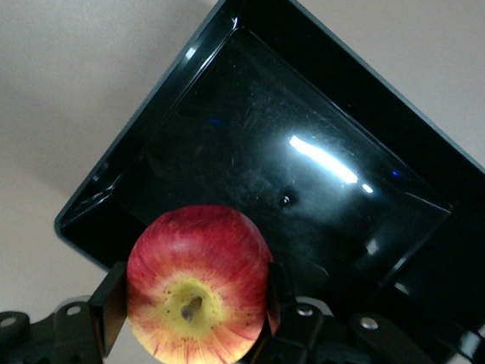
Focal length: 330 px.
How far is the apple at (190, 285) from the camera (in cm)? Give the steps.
Actual size ≈ 6.0 cm
Endpoints: (127, 285), (268, 285)
Size in the image = 268 − 127 = 141 px
Distance from the camera = focal length × actual size ÷ size in the image = 330 × 6.0 ÷ 141 = 14.0 cm
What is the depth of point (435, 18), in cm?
34.1
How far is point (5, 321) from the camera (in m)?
0.10
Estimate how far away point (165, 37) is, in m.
0.34
